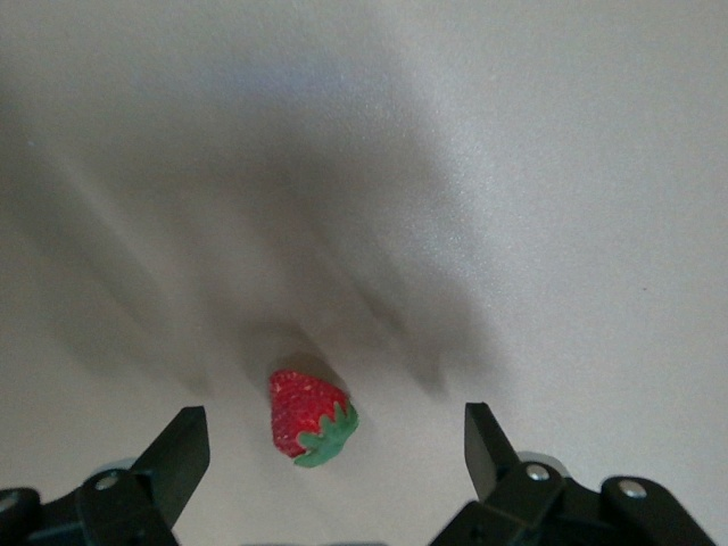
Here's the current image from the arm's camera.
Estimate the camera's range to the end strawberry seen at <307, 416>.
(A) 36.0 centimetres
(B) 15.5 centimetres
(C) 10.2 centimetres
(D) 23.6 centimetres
(B) 15.5 centimetres
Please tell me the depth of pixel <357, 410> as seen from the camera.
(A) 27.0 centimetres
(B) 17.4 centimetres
(B) 17.4 centimetres
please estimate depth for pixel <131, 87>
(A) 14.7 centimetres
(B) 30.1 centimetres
(A) 14.7 centimetres
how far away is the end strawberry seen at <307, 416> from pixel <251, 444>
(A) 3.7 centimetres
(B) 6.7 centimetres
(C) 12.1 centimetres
(A) 3.7 centimetres
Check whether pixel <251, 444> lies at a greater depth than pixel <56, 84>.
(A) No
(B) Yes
(B) Yes
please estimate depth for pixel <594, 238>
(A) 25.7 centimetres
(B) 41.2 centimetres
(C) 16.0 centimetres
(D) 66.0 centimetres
(C) 16.0 centimetres
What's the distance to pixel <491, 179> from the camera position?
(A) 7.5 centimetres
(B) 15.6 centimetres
(B) 15.6 centimetres
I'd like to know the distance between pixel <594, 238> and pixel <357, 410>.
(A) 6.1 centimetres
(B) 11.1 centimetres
(B) 11.1 centimetres
